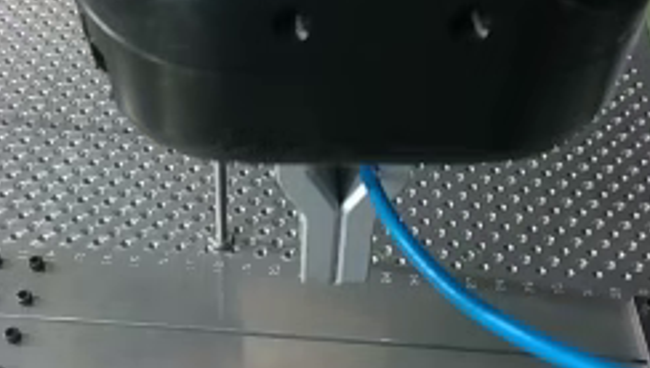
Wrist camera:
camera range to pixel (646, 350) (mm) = 549
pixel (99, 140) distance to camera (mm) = 652
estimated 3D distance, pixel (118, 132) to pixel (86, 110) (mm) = 39
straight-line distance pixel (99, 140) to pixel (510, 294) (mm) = 342
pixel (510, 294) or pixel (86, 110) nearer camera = pixel (510, 294)
